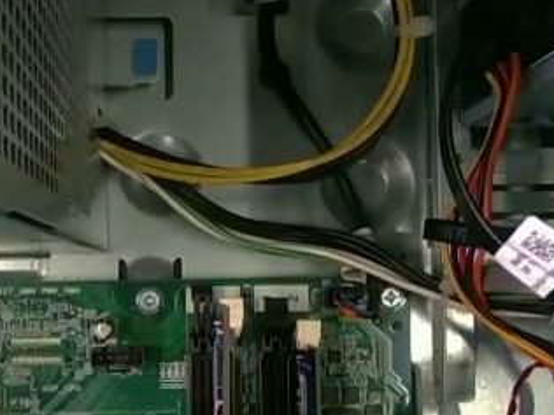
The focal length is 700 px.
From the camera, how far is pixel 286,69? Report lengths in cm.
22.7 centimetres
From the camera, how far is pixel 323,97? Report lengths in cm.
22.9 centimetres
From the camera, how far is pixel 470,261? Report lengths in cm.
19.0 centimetres
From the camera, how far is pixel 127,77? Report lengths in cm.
22.0 centimetres
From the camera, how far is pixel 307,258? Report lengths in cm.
21.4 centimetres
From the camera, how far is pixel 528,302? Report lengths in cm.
19.8 centimetres
